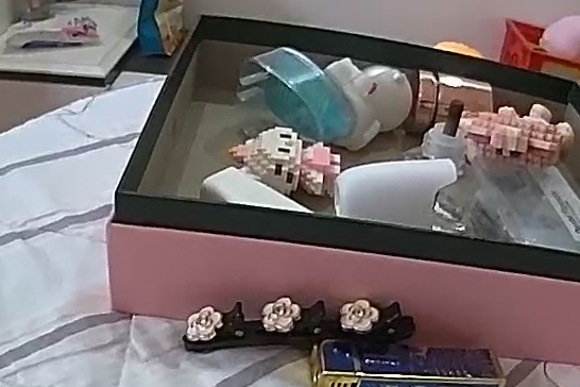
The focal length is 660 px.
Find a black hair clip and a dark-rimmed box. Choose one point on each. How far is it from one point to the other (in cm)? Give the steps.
Black hair clip: at (282, 323), depth ≈ 25.2 cm
Dark-rimmed box: at (181, 251), depth ≈ 25.4 cm
Difference in the image plane ≈ 4.8 cm
Depth difference = 25.4 - 25.2 = 0.2 cm
Total distance = √(difference in the image plane² + depth difference²) = √(4.8² + 0.2²) = 4.8 cm
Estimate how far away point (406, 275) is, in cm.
25.2
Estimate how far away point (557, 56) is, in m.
1.149
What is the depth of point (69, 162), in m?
0.358
